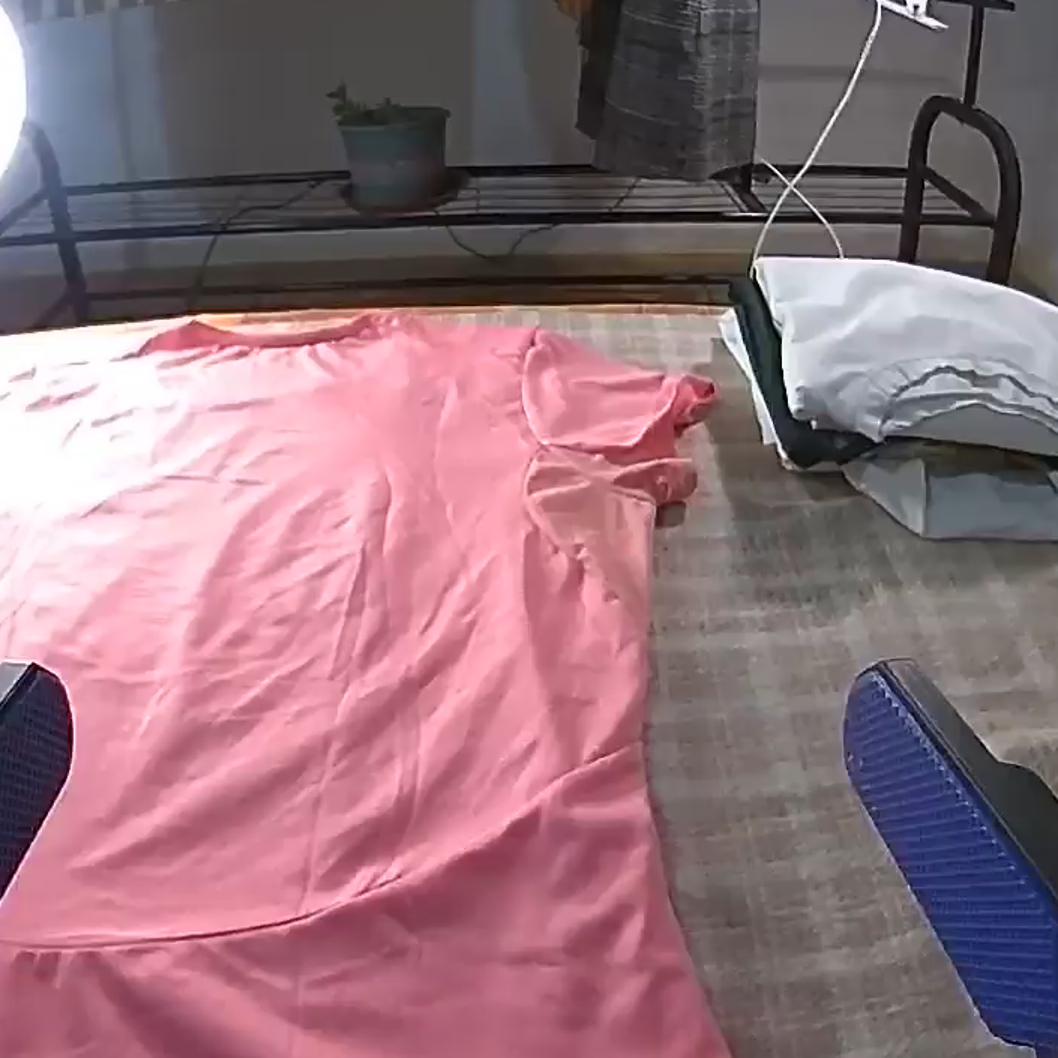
(1) Compute the depth of the pink garment in camera coordinates.
Solution: 9.0 inches
(2) How wide must the gripper open to fit around the potted plant?
Solution: 5.2 inches
(3) distance camera the potted plant
Solution: 45.7 inches
